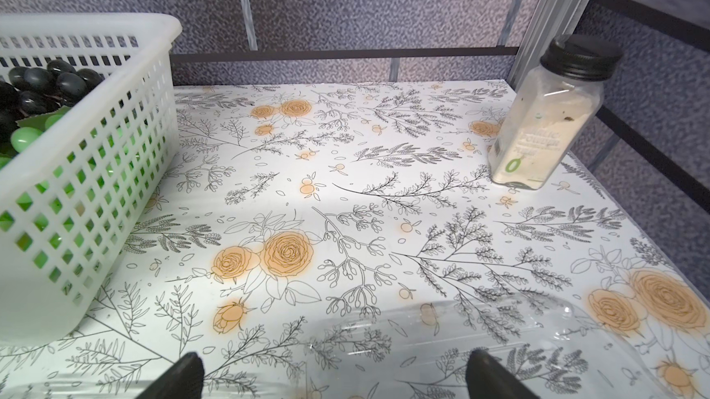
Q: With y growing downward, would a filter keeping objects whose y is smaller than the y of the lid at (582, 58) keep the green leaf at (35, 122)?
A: no
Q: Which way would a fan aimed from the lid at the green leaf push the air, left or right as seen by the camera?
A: left
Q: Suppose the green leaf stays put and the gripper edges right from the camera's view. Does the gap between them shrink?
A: no
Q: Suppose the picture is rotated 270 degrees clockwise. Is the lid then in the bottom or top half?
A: top
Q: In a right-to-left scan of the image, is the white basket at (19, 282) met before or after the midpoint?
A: after
